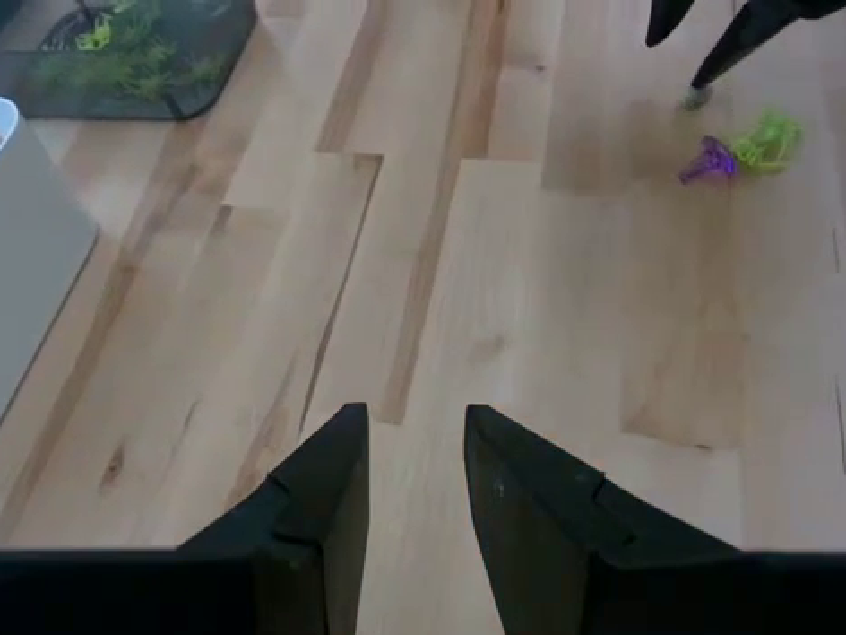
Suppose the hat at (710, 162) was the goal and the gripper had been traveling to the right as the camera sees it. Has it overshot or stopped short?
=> Stopped short.
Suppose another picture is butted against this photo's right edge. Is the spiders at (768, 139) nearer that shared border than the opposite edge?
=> Yes.
